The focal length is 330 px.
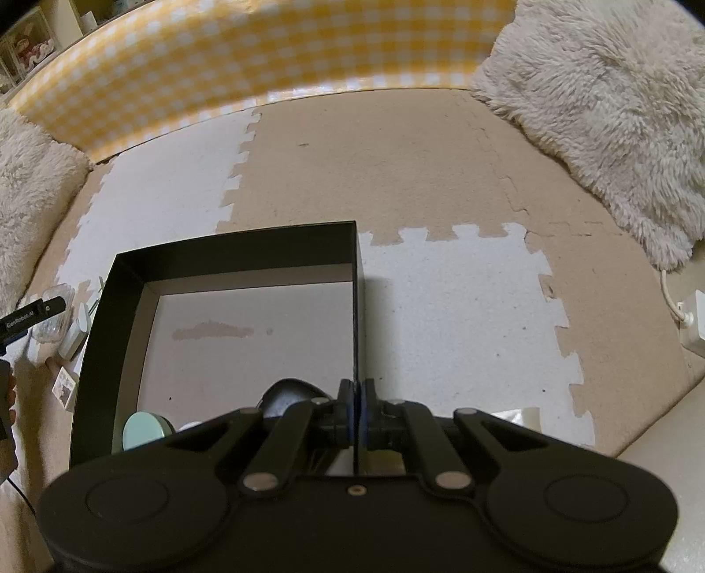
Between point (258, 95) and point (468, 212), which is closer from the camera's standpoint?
point (468, 212)

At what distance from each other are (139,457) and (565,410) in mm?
243

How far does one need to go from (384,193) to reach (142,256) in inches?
8.72

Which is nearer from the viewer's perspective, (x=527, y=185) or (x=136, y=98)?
(x=527, y=185)

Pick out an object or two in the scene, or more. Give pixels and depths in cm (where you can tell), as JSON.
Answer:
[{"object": "white cabled plug", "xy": [692, 321]}, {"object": "open black box", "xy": [359, 308]}, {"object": "mint-green round disc", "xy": [143, 432], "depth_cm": 19.1}]

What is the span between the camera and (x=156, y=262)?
222 mm

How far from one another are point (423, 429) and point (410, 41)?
45.9 centimetres

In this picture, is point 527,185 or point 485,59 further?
point 485,59

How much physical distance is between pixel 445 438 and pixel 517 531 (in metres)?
0.038

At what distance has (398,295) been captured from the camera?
0.809ft

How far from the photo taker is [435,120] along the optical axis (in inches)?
13.89

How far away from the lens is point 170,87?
1.129 ft

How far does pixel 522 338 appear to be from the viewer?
0.222 m

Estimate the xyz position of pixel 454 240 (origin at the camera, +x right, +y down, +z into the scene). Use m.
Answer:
(0.079, -0.055, 0.266)

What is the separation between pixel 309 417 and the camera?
0.089 meters

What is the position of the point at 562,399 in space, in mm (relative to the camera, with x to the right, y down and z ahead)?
(146, 68, 197)

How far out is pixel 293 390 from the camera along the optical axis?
17.9 cm

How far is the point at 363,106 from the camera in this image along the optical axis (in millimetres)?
379
